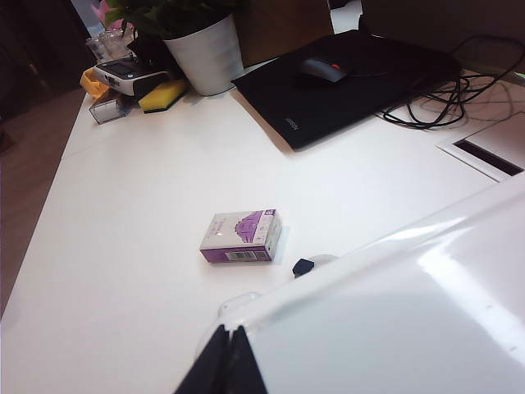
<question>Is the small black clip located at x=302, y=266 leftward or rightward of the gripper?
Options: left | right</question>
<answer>right</answer>
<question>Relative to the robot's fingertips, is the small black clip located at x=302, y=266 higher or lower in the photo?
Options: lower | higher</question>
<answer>higher</answer>
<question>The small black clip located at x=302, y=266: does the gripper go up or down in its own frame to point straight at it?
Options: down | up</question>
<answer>down</answer>
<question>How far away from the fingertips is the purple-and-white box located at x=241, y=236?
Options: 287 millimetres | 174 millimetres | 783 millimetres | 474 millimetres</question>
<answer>287 millimetres</answer>
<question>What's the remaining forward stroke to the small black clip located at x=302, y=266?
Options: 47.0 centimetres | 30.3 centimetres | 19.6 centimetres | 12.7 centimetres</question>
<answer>19.6 centimetres</answer>
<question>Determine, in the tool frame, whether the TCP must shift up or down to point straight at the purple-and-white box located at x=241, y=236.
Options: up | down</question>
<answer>down</answer>
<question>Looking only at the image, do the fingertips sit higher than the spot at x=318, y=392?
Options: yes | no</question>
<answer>yes</answer>
